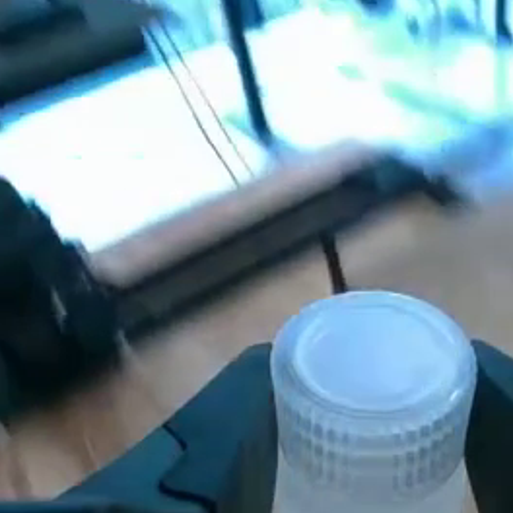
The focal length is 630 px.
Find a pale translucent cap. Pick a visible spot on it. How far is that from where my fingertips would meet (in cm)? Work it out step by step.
Where the fingertips would meet: at (372, 368), depth: about 10.9 cm
Pale translucent cap: at (374, 360), depth: about 9.2 cm
Forward = object depth - fingertip depth = 9.2 - 10.9 = -1.7 cm
Right of the fingertips: about -0.1 cm
Down from the fingertips: about -0.4 cm
Total distance = sqrt(forward^2 + right^2 + down^2) = sqrt((-1.7)^2 + (-0.1)^2 + (-0.4)^2) = 1.7 cm
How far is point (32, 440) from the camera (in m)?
0.457
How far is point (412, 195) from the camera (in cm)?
61.5
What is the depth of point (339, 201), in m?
0.624
